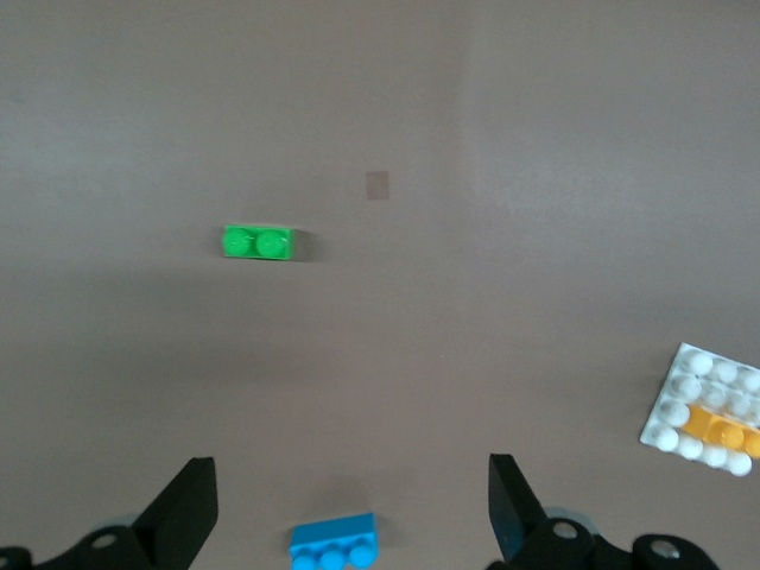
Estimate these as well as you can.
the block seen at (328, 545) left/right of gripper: Left
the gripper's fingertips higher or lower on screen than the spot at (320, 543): Higher
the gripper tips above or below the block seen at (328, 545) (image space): Above
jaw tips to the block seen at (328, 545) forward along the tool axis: 324 millimetres
